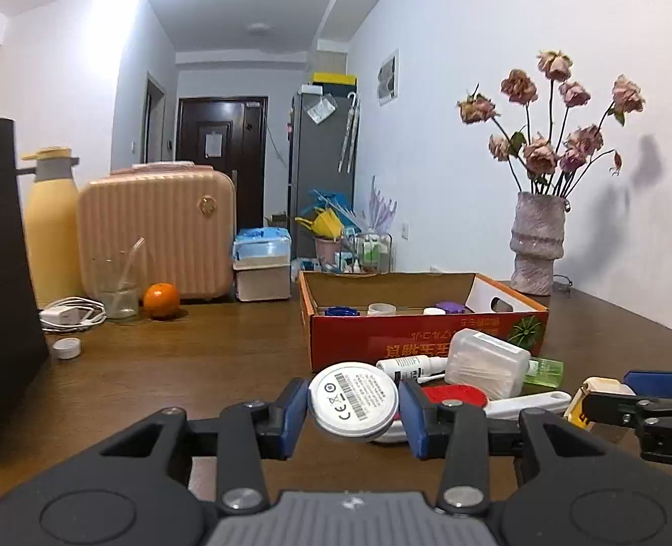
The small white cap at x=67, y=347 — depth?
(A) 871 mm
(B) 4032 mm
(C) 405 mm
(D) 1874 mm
(C)

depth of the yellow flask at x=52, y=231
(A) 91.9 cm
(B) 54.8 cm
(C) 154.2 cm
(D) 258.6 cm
(B)

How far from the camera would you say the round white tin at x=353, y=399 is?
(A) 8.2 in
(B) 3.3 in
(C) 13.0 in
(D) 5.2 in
(D)

